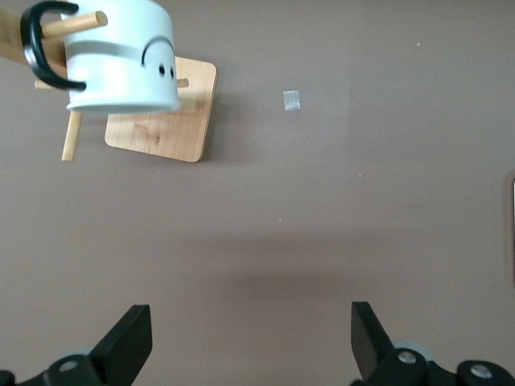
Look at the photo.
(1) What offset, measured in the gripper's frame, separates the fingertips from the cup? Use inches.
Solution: left: 4 inches, up: 6 inches and forward: 5 inches
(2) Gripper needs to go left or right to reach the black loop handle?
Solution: left
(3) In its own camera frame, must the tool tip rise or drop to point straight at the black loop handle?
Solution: up
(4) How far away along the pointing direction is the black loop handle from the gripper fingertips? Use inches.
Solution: 3 inches
